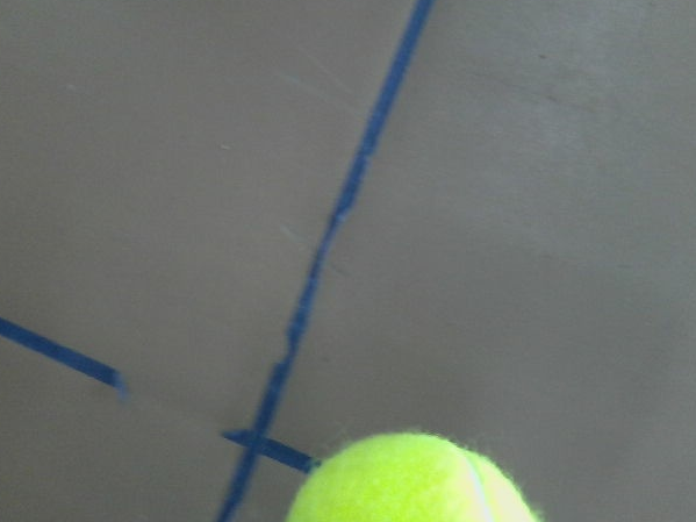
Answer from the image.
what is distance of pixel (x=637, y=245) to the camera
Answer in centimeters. Depth: 29.4 centimeters.
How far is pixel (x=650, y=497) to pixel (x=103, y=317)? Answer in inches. Estimated: 12.7 inches.
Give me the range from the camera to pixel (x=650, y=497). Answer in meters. It's 0.279 meters away.
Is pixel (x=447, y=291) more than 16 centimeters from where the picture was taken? yes
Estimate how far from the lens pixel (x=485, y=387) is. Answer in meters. Approximately 0.295 meters.
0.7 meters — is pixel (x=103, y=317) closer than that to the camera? yes
